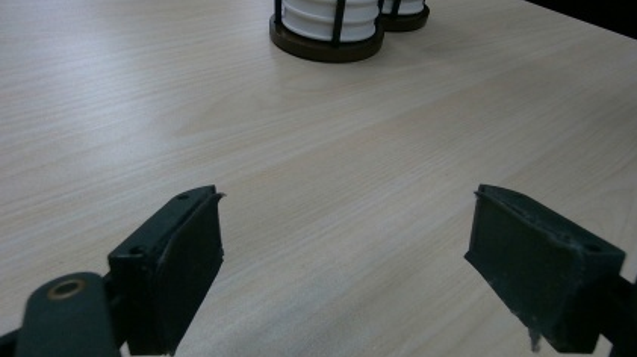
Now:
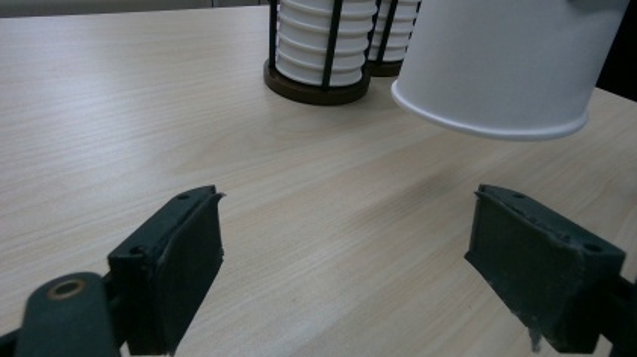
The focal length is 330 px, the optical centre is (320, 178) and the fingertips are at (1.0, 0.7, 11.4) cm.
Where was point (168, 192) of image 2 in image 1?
[170, 155]
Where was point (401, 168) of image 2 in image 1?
[417, 128]
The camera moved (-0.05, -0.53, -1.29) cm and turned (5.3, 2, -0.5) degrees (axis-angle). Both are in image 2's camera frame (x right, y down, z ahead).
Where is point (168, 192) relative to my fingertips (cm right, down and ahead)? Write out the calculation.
Match in image 1: (170, 155)
Lens distortion: small
Corrected for the turn = (170, 155) rotated by (-5.3, -2, 0.5) degrees = (156, 184)
Parallax in x = 156 - 168 = -12 px
Pixels from centre = 156 - 320 = -164 px
Depth = (focal length · move right - pixels from centre · move ahead) / parallax = (330 · (-0.05) - (-164) · (-1.29)) / (-12) = (-16.5 - 211.56) / (-12) = -228.06 / (-12) = 19.0 cm
Right of the camera = (x - centre x) · depth / focal length = (168 - 320) · 19.0 / 330 = -8.8 cm
Down from the camera = (y - centre y) · depth / focal length = (192 - 178) · 19.0 / 330 = 0.8 cm
Offset = (right, down, depth) - fingertips = (-8.8, 0.8, 19.0) - (1.0, 0.7, 11.4) = (-9.8, 0.1, 7.6) cm
Between the fingers? no
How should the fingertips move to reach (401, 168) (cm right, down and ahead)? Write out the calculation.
Match in image 1: (417, 128)
Lens distortion: small
Corrected for the turn = (417, 128) rotated by (-5.3, -2, 0.5) degrees = (404, 160)
Parallax in y = 160 - 168 = -8 px, too small to triangulate
Depth ≈ 24.3 cm
Right of the camera = (x - centre x) · depth / focal length = (401 - 320) · 24.3 / 330 = 6.0 cm
Down from the camera = (y - centre y) · depth / focal length = (168 - 178) · 24.3 / 330 = -0.7 cm
Offset = (right, down, depth) - fingertips = (6.0, -0.7, 24.3) - (1.0, 0.7, 11.4) = (5.0, -1.4, 12.9) cm
Between the fingers? no
